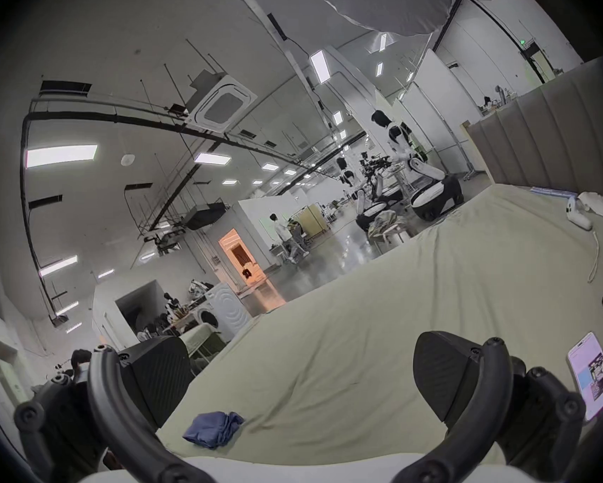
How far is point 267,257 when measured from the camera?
7.790 meters

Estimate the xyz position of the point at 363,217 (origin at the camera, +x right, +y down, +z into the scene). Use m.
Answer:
(1.223, -0.469, 3.854)

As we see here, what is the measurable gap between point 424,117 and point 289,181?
6.565 meters

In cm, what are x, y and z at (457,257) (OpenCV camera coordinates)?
(54.7, 5.5, 56.8)

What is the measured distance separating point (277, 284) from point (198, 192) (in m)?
5.825

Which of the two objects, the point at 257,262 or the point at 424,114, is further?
the point at 257,262

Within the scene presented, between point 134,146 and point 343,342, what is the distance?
6256mm

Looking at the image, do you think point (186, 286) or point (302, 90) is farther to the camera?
point (186, 286)

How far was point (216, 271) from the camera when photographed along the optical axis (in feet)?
25.399

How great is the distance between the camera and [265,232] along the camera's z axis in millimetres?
7980

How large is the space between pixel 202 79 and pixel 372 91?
474.2 centimetres

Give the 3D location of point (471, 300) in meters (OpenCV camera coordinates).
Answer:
(0.428, 0.149, 0.374)

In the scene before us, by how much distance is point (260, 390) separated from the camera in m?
0.565

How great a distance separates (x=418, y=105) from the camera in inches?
104.60

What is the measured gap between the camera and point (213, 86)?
7.294 ft

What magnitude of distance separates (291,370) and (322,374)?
149mm

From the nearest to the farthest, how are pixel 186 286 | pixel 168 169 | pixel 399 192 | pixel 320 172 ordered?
1. pixel 399 192
2. pixel 168 169
3. pixel 186 286
4. pixel 320 172

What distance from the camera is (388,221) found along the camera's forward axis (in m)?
1.546

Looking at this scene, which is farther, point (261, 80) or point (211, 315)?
point (261, 80)

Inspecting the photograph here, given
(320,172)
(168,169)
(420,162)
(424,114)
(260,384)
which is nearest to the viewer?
(260,384)

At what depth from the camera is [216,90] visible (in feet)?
7.462

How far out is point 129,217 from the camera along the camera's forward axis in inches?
223.09

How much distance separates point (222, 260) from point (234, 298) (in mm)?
5539
